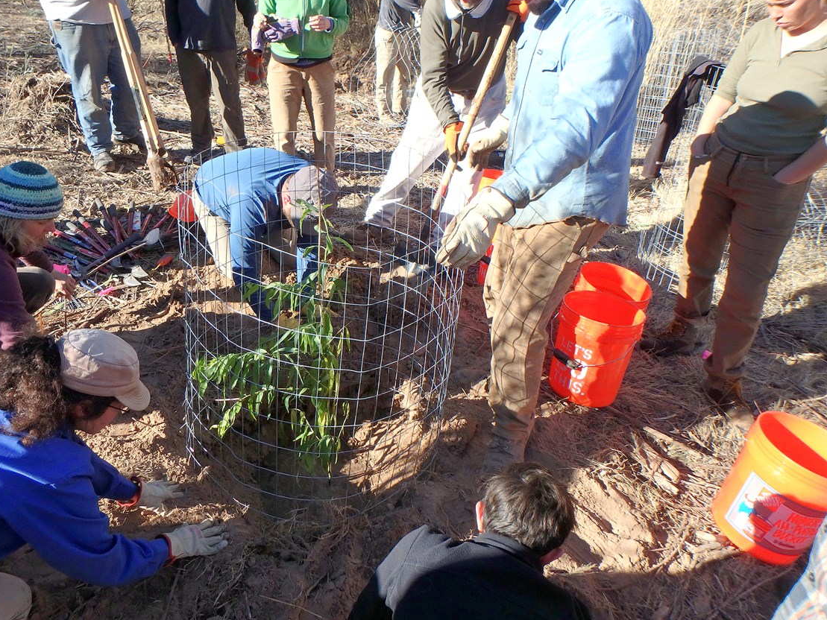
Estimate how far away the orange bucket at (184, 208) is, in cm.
420.7
